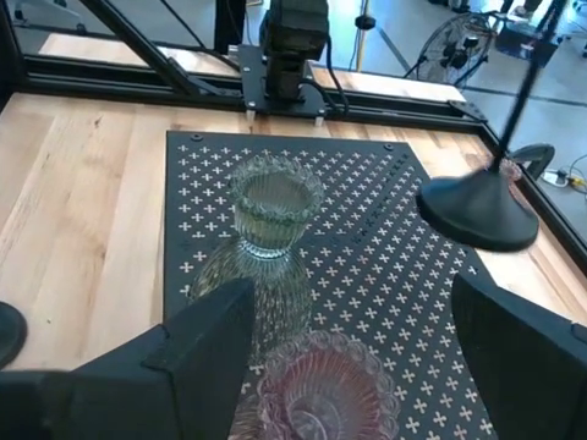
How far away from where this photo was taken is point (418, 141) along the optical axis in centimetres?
65.0

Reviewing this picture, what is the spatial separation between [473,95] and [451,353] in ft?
10.306

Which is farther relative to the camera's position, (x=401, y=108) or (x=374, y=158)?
(x=401, y=108)

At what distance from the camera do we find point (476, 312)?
0.089 m

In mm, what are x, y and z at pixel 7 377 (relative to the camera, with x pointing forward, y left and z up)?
(36, 25, -14)

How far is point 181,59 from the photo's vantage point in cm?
68.7

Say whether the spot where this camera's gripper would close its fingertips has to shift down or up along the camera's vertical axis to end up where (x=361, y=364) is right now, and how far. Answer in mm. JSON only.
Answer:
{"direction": "down", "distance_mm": 23}

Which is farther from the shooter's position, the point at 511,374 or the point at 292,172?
the point at 292,172

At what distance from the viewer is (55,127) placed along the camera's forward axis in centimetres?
50.9

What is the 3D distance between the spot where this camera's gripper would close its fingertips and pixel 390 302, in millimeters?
144

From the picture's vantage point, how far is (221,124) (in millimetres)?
577

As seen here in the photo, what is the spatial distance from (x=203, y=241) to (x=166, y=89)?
40.5 centimetres

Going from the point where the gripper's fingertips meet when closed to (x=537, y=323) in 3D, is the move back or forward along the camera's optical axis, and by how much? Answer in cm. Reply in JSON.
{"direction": "back", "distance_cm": 3.7}

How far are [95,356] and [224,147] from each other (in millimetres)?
195

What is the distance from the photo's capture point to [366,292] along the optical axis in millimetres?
245

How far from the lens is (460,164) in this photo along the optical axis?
623 millimetres

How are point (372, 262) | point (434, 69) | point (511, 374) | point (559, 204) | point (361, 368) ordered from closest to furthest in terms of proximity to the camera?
1. point (511, 374)
2. point (361, 368)
3. point (372, 262)
4. point (559, 204)
5. point (434, 69)

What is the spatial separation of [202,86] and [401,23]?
363.9 centimetres

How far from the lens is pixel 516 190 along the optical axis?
605 mm

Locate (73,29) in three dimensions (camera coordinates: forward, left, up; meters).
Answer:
(2.473, 1.316, 1.146)

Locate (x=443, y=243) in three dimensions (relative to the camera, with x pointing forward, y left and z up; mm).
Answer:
(286, -111, -18)

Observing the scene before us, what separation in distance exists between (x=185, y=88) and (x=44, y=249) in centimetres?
29.3

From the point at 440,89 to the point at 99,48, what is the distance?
0.626m

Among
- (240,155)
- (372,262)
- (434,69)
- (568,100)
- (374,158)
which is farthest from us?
(568,100)

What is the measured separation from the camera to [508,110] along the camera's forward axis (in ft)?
9.310

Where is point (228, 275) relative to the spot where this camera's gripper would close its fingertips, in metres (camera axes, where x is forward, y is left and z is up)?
(0.076, 0.048, -0.006)
